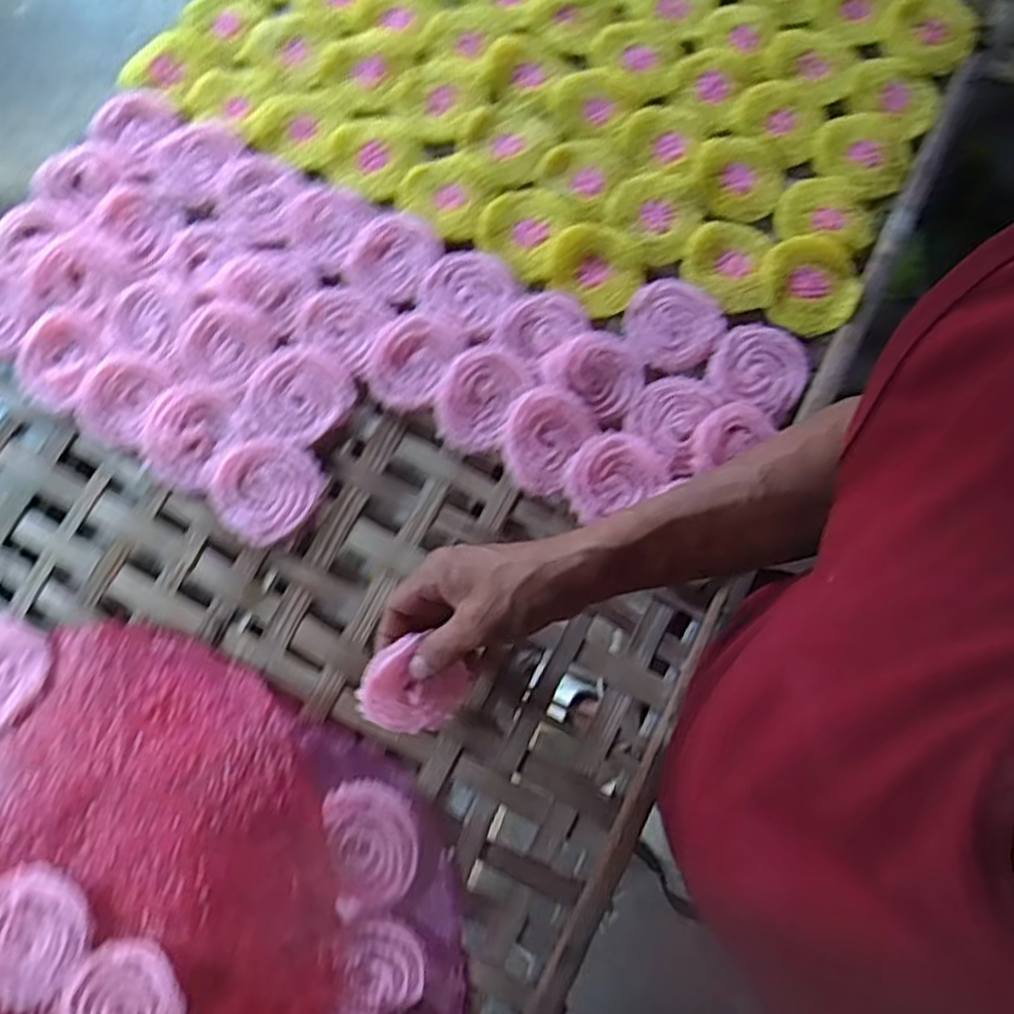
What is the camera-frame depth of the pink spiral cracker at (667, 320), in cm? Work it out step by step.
Edges: (631, 298), (712, 351)
True size across the view ~ 7.6 cm
Apparent size = sqrt((712 - 631)**2 + (351 - 298)**2) = 97 px
Focal length ~ 760 px
Distance from the camera = focal length * true size / apparent size = 760 * 7.6 / 97 = 59.5 cm
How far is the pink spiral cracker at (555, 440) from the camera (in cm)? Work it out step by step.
Edges: (573, 393), (516, 484)
True size across the view ~ 7.9 cm
Apparent size = sqrt((573 - 516)**2 + (484 - 393)**2) = 107 px
Distance from the camera = focal length * true size / apparent size = 760 * 7.9 / 107 = 56.1 cm
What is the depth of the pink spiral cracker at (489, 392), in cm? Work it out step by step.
Edges: (506, 349), (448, 446)
True size across the view ~ 8.5 cm
Apparent size = sqrt((506 - 448)**2 + (446 - 349)**2) = 113 px
Distance from the camera = focal length * true size / apparent size = 760 * 8.5 / 113 = 57.2 cm
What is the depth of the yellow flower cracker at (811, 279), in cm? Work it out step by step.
Edges: (809, 234), (809, 338)
True size across the view ~ 8.2 cm
Apparent size = 338 - 234 = 104 px
Distance from the camera = focal length * true size / apparent size = 760 * 8.2 / 104 = 59.9 cm
